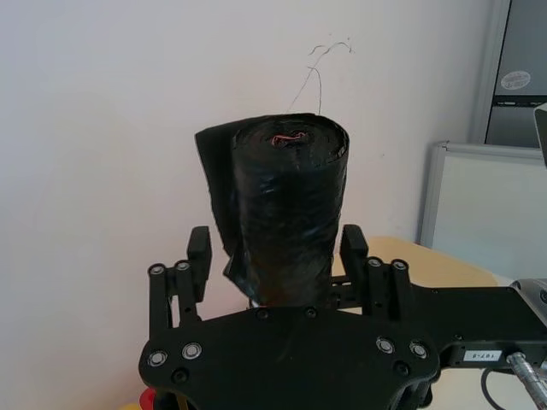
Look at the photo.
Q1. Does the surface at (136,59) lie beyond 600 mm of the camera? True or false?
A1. False

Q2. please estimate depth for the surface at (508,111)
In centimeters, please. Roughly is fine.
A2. 102 cm

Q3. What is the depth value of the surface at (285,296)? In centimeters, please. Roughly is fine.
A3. 15 cm

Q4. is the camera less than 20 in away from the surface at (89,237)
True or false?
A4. True

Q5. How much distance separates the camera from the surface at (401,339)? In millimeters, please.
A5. 107 mm

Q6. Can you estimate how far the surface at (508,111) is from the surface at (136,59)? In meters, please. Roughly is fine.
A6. 1.10 m

